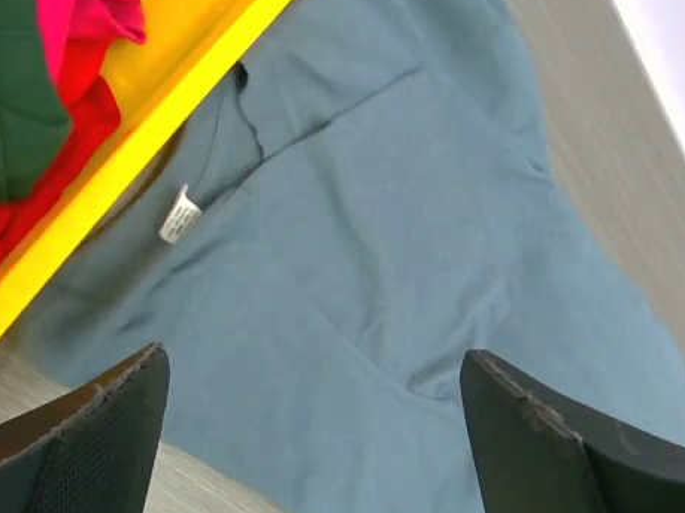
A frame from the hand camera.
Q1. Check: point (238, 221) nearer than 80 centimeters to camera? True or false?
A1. true

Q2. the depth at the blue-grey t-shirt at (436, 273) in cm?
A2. ~42.6 centimeters

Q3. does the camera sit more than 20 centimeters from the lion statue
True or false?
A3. not found

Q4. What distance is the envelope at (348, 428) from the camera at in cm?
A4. envelope not found

